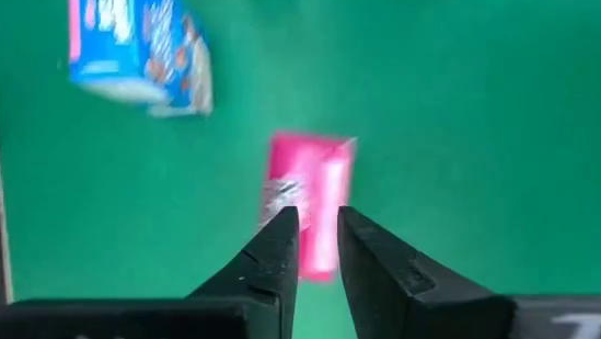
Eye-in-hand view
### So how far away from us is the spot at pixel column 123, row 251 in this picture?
Around 31.8 cm.

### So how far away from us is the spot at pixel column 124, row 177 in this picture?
Around 31.8 cm.

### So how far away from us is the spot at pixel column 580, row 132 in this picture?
Around 28.1 cm.

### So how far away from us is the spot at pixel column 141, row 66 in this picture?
Around 19.6 cm.

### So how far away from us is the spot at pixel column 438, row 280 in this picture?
Around 6.4 cm.

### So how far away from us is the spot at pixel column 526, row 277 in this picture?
Around 28.2 cm.

